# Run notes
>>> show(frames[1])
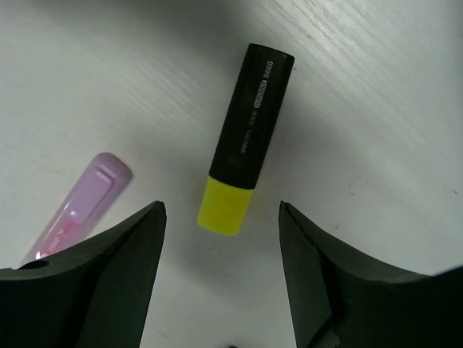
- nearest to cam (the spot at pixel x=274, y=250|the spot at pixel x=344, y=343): the spot at pixel x=344, y=343
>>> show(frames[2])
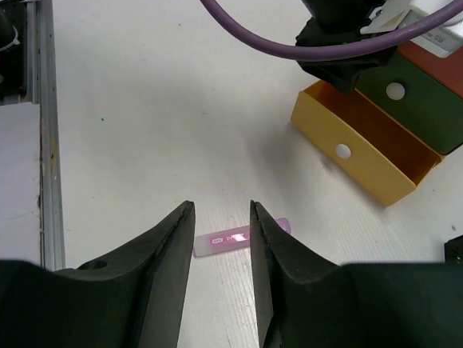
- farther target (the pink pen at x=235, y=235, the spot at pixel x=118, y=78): the spot at pixel x=118, y=78
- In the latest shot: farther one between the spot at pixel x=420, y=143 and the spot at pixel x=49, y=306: the spot at pixel x=420, y=143
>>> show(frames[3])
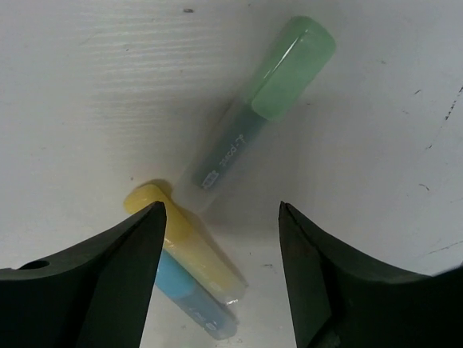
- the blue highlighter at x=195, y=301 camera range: 22.9 centimeters
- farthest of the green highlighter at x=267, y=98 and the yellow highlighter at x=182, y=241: the yellow highlighter
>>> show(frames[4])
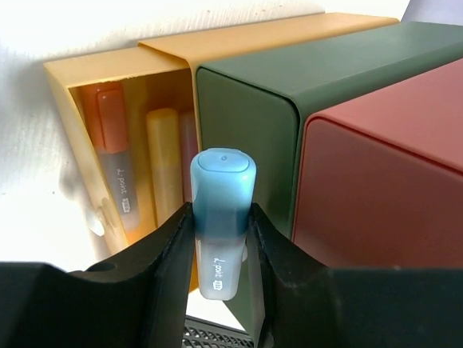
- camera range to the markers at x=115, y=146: 20.5 centimeters
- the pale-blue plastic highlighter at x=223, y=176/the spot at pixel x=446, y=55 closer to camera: the pale-blue plastic highlighter at x=223, y=176
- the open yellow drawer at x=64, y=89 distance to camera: 13.9 centimeters
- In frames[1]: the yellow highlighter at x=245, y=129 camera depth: 16.3 centimeters
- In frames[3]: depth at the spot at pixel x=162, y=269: 20.7 centimeters
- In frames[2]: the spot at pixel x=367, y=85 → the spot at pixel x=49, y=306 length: 42.4 centimeters
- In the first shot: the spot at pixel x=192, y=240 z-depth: 21.0 centimeters
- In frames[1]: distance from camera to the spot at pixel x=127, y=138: 18.9 centimeters
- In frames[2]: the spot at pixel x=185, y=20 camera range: 55.9 centimeters
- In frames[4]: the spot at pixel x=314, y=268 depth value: 7.6 centimeters
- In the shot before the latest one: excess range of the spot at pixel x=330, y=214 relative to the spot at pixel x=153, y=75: 5.1 centimeters
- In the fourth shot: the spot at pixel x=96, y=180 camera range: 17.4 centimeters
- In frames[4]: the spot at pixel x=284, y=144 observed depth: 11.8 centimeters
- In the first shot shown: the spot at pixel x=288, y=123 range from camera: 17.4 centimeters
